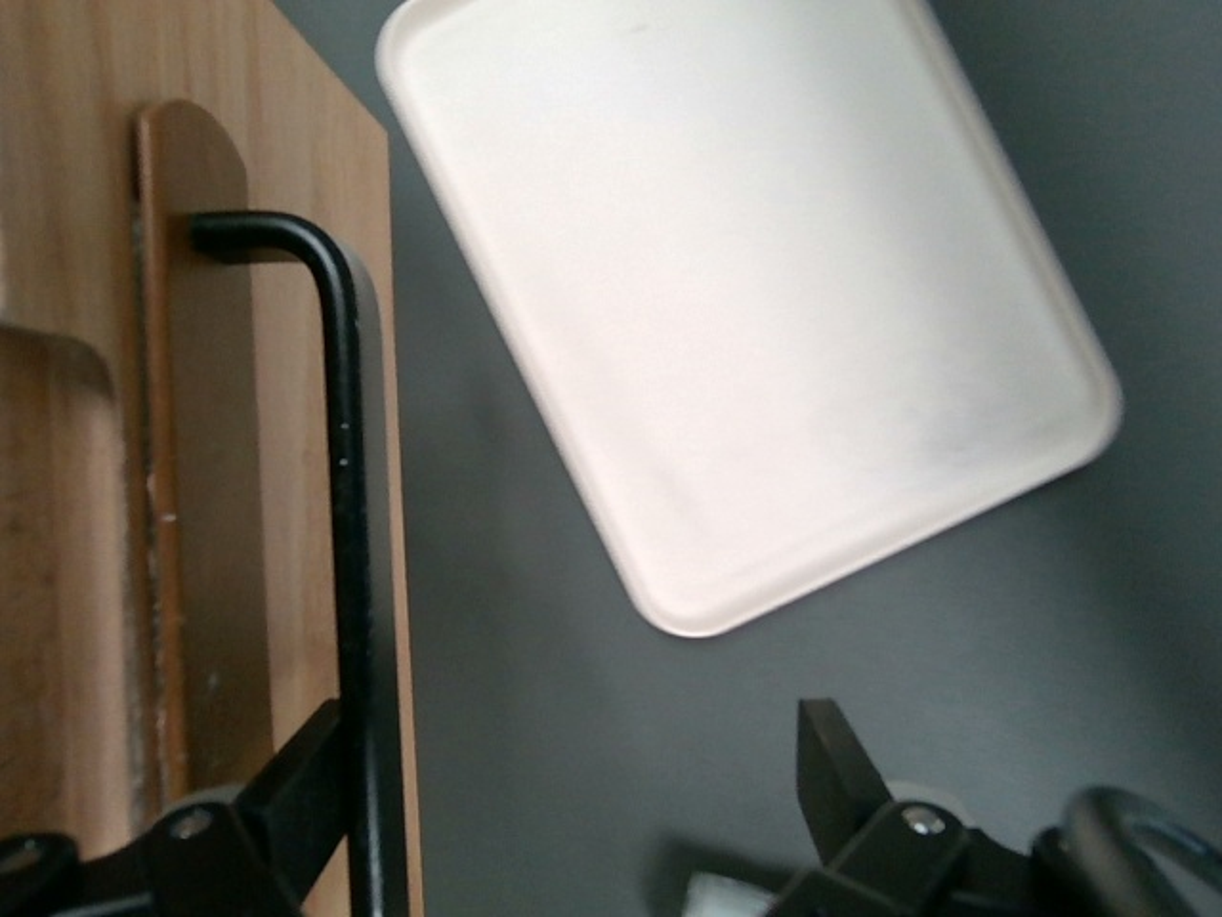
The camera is 403 mm above the table.
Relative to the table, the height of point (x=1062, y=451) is 0 mm.
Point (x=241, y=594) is 260 mm above the table.
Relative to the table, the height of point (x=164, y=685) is 282 mm.
